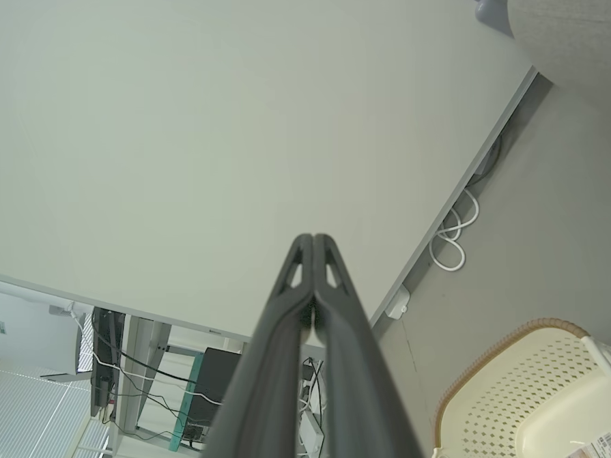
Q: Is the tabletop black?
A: No, the tabletop is white or very pale.
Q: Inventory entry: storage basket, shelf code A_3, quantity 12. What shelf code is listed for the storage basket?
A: The shelf code listed is A_3.
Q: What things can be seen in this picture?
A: There is a pale tabletop, dark gripper fingers, a cream basket, white and black cables, window blinds and a grey floor.
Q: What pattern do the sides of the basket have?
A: They are covered in rows of small holes.
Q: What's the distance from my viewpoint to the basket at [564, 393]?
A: 456 mm
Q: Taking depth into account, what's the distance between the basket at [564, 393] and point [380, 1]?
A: 692 mm
